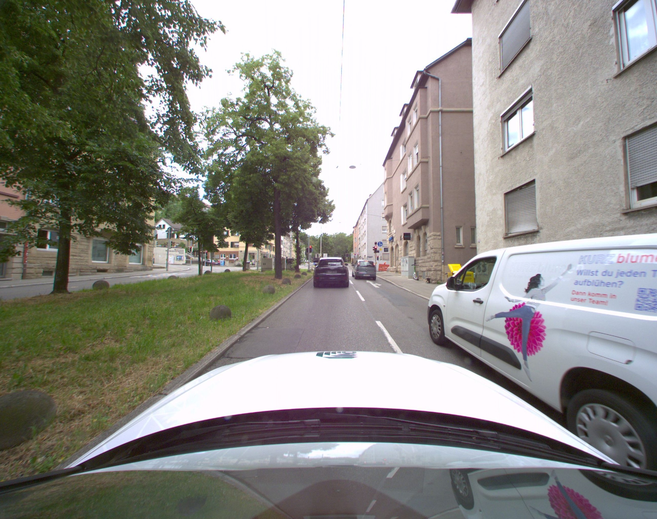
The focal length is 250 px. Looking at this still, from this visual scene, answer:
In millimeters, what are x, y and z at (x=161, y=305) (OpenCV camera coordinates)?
(-4373, 1190, 6261)

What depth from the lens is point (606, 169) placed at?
592 cm

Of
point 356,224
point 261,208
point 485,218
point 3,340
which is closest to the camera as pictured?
point 3,340

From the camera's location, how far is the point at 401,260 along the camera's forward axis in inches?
854

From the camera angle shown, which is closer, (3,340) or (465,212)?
(3,340)

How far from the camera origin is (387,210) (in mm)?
28651

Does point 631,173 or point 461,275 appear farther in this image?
point 631,173

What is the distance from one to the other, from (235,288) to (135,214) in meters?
4.31

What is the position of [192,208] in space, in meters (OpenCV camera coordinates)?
(-8.71, -3.02, 15.17)

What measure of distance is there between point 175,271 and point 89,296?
19.9 meters

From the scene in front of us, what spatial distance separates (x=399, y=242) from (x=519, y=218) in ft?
53.8

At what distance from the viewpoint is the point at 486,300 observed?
3189 millimetres

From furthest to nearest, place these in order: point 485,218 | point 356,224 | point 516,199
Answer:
point 356,224, point 485,218, point 516,199

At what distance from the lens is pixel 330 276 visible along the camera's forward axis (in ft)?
42.4

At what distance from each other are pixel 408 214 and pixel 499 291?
18513 mm

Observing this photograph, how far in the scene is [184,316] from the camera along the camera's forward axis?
211 inches

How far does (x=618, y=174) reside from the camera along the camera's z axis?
5.65m

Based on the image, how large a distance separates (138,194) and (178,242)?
76315 millimetres

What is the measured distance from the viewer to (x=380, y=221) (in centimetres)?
4965

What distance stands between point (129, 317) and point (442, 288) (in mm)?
6267

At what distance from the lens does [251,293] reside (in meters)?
8.70

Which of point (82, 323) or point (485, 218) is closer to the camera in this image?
point (82, 323)

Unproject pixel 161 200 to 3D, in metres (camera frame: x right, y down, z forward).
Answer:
(-5.76, -1.90, 8.26)
